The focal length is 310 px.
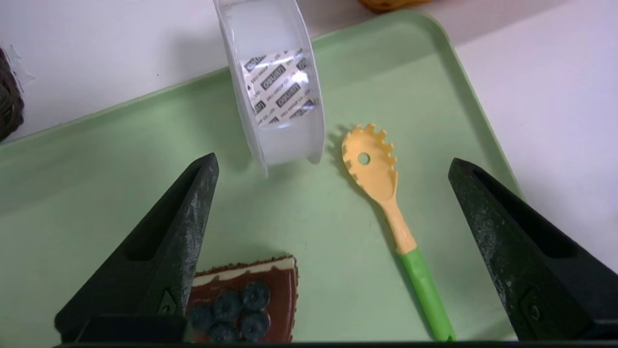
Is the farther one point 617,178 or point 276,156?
point 617,178

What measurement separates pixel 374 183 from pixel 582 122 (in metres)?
0.210

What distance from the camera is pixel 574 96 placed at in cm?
28.1

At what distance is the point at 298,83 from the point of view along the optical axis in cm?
14.7

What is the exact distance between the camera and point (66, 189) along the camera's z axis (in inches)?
8.44

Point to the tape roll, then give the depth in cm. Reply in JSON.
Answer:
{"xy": [277, 92], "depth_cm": 14.6}

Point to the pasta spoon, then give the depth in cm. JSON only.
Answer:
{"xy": [386, 193], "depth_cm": 23.4}

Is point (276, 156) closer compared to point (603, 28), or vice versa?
point (276, 156)

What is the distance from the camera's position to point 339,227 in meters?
0.236

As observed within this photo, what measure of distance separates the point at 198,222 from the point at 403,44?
0.776 feet

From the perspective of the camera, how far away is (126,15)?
0.785 feet

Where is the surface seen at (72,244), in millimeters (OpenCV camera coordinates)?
(-161, 47, 211)

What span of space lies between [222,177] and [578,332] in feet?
0.678

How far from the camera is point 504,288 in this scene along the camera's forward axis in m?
0.089

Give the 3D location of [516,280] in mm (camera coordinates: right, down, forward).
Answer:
(56, 28, 83)

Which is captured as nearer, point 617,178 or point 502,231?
point 502,231

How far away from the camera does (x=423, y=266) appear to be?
0.749ft

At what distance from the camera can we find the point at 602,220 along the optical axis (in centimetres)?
26.8

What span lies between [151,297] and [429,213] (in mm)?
222
